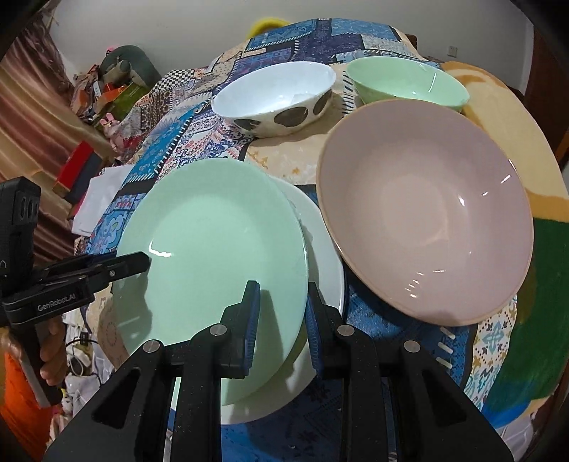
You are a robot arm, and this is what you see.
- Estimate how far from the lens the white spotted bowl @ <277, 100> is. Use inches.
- around 9.5 in
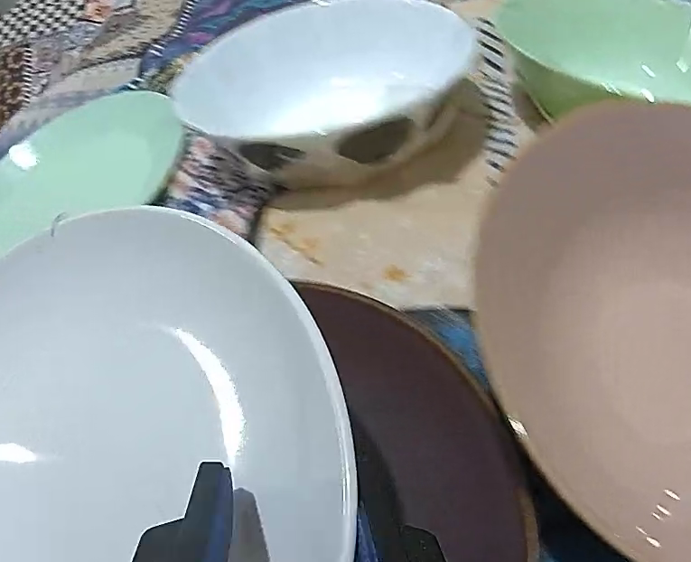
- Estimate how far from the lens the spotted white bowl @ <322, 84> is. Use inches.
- around 11.3 in
